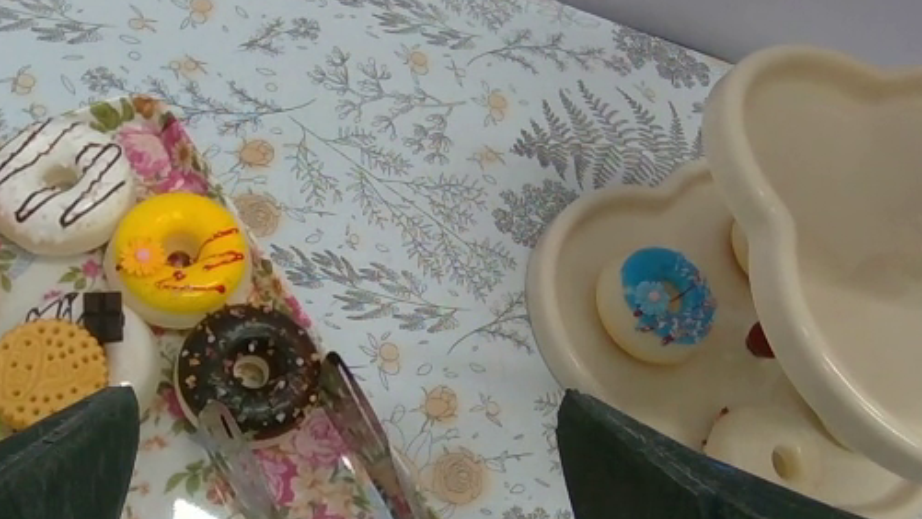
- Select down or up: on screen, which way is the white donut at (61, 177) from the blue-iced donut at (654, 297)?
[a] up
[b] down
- [a]
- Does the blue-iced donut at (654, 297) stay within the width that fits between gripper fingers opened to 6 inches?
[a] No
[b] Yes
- [b]
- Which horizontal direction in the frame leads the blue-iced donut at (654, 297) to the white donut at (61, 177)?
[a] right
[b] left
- [b]
